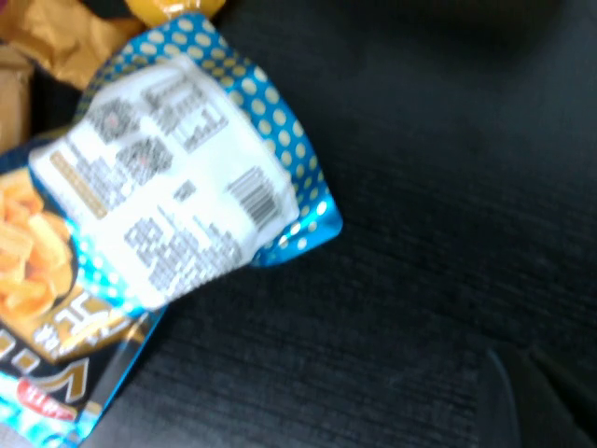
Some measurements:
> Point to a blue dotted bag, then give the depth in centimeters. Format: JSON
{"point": [178, 196], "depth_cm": 25.8}
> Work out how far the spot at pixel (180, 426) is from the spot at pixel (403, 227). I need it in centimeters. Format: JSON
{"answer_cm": 16.3}
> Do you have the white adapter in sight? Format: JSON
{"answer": false}
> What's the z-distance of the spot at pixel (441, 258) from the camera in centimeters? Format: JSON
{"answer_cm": 30.2}
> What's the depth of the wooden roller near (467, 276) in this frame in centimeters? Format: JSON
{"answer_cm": null}
